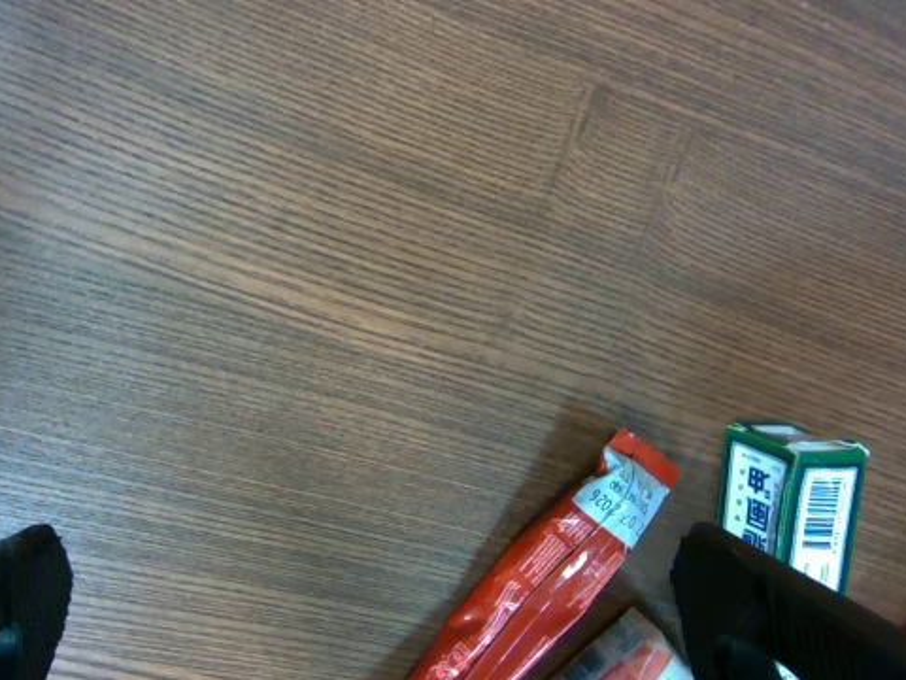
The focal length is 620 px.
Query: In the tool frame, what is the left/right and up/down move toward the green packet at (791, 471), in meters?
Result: Right 0.128 meters / down 0.045 meters.
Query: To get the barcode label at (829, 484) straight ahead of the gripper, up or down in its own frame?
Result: Down.
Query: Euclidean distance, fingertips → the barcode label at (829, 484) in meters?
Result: 0.167 meters.
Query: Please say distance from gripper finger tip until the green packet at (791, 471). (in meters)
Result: 0.157 meters.
